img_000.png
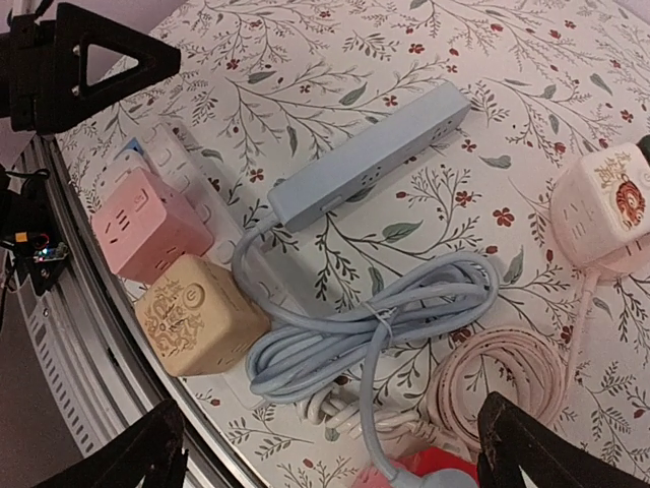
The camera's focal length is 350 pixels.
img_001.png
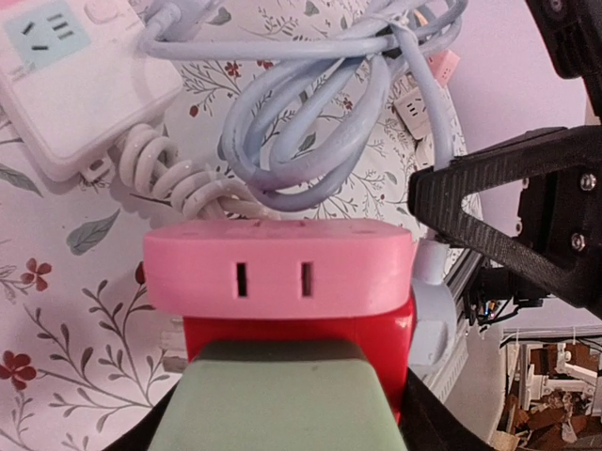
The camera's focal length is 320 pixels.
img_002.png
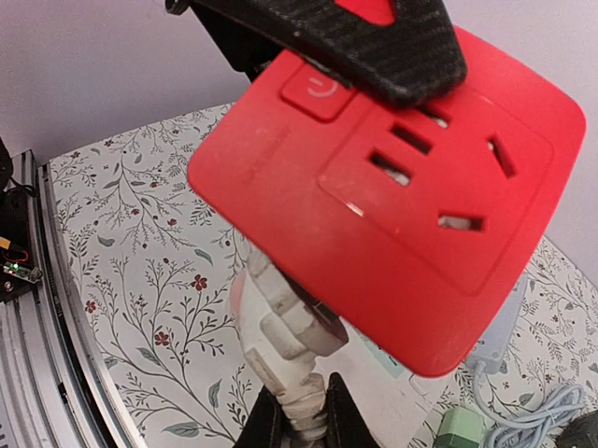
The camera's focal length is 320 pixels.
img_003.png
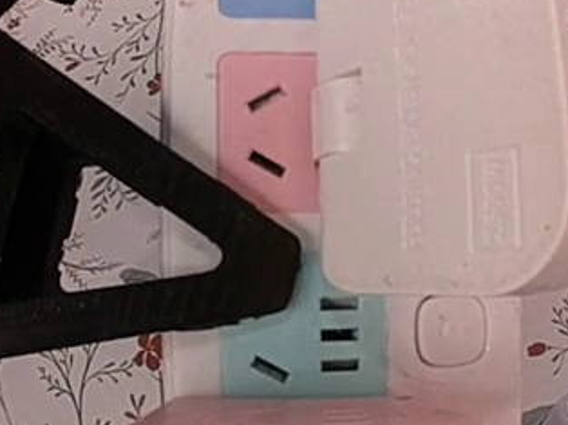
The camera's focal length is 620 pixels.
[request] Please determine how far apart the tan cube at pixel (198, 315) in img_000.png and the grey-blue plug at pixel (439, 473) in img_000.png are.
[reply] around 152 mm
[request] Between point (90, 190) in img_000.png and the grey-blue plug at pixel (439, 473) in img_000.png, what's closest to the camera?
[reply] the grey-blue plug at pixel (439, 473) in img_000.png
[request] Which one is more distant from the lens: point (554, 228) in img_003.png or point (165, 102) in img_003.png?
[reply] point (165, 102) in img_003.png
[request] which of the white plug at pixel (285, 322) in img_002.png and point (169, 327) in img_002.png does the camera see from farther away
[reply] point (169, 327) in img_002.png
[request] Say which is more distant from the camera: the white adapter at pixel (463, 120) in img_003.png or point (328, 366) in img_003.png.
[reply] point (328, 366) in img_003.png
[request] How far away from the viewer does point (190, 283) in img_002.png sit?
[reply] around 333 mm
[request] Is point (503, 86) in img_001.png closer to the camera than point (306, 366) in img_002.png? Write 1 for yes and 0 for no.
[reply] 0
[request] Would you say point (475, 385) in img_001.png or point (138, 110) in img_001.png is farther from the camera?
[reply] point (475, 385) in img_001.png
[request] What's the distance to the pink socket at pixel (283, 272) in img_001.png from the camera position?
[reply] around 61 mm
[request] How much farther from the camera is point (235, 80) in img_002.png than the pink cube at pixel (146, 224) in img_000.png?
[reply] 443 mm
